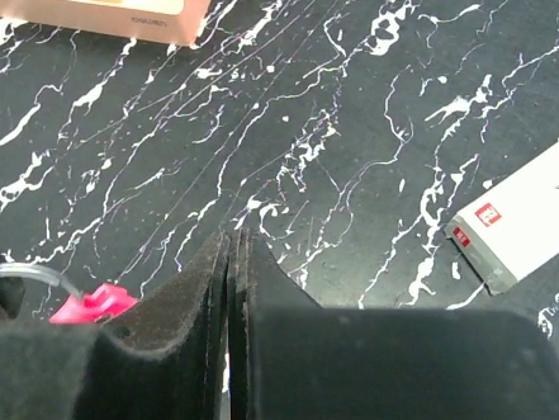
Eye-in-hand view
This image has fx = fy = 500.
The depth of the white box at (x=550, y=204) is 31 cm.
The depth of the marbled table at (x=360, y=36) is 41 cm.
The depth of pixel (x=224, y=86) is 40 cm.
The depth of pixel (x=516, y=108) is 37 cm.
The depth of pixel (x=185, y=275) is 10 cm.
The depth of pixel (x=161, y=121) is 40 cm.
